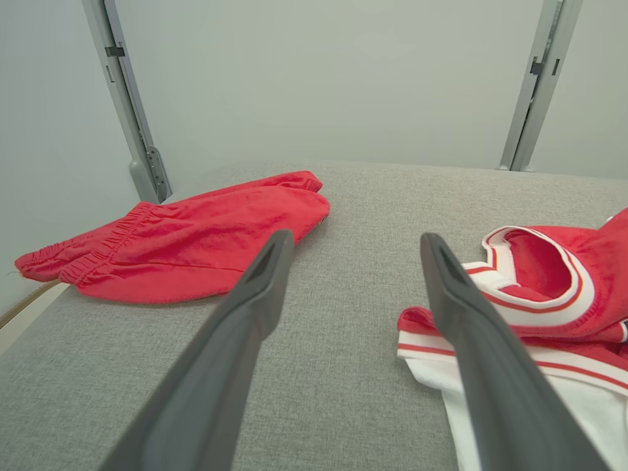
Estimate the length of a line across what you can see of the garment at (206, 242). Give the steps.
Actual size ≈ 28.1 cm
Opposite edges: (31, 277), (322, 219)
Size in pixels = √((322 - 31)² + (277 - 219)²) = 297 px
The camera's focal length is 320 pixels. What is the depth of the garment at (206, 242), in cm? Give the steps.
Depth = focal length × actual size / size in pixels = 320 × 28.1 / 297 = 30.3 cm
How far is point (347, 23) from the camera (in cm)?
70.1
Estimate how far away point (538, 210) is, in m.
0.368
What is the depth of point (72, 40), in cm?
58.8
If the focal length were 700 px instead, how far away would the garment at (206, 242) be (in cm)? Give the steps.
Depth = focal length × actual size / size in pixels = 700 × 28.1 / 297 = 66.2 cm
